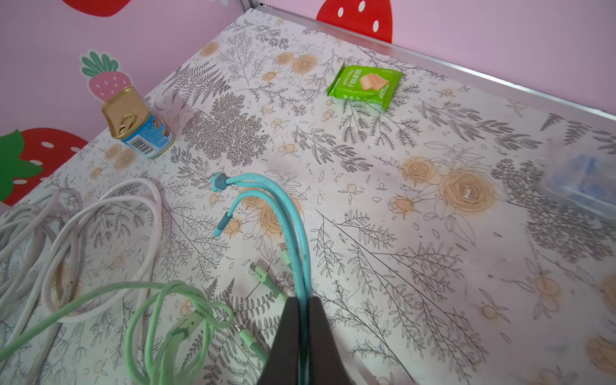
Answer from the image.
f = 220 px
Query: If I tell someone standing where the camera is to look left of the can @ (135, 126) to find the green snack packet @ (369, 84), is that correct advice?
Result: No.
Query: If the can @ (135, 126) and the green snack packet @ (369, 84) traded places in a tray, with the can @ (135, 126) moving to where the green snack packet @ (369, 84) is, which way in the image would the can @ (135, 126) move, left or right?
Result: Right.
